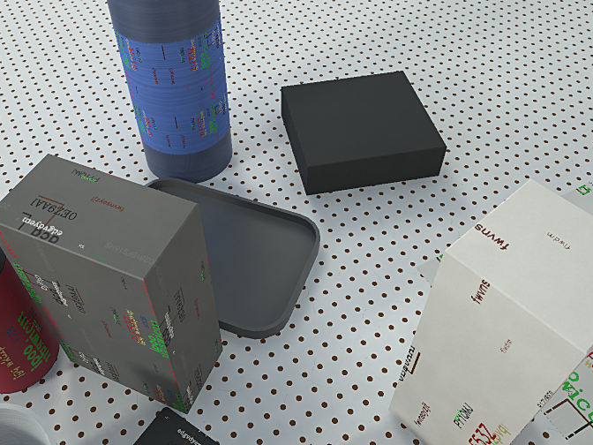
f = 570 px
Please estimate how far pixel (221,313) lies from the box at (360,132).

21.7 cm

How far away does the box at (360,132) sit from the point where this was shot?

54.6 cm

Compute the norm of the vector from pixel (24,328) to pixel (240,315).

16.0 cm

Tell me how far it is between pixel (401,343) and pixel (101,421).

23.0 cm

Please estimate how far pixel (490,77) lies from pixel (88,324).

52.5 cm

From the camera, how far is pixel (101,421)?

40.0 cm

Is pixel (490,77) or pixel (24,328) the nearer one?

Pixel (24,328)

